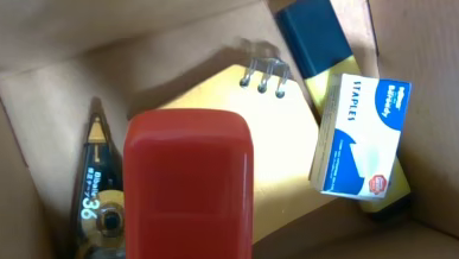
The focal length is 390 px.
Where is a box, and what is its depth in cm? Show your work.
Position in the image: (368, 100)
Opposite edges: (346, 197), (372, 78)
Span in the image = √((372 − 346)² + (197 − 78)²) = 122 px
Physical span ≈ 5.1 cm
Depth = focal length × physical span ÷ span in the image = 390 × 5.1 ÷ 122 = 16.3 cm
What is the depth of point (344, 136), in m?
0.16
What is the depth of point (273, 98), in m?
0.18
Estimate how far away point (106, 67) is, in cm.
18.1
